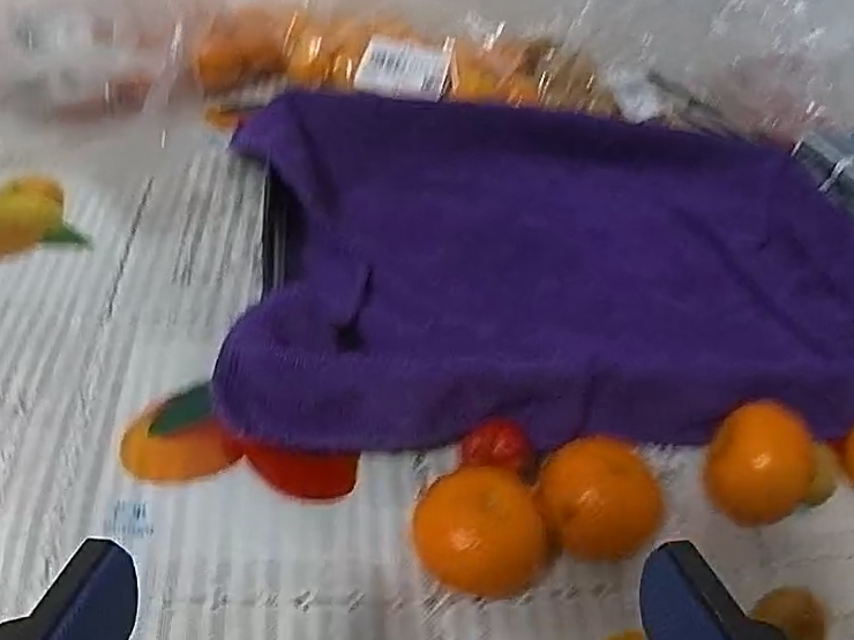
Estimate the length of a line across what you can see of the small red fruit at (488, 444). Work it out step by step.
Real span ≈ 2.3 cm
Edges: (461, 441), (531, 449)
Apparent span = √((531 - 461)² + (449 - 441)²) = 70 px
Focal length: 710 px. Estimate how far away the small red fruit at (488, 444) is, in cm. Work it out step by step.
Distance = focal length × real span / apparent span = 710 × 2.3 / 70 = 23.3 cm
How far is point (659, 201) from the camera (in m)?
0.387
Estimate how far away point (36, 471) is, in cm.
21.9
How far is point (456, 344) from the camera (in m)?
0.273
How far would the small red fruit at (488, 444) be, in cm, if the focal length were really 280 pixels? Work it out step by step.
Distance = focal length × real span / apparent span = 280 × 2.3 / 70 = 9.2 cm
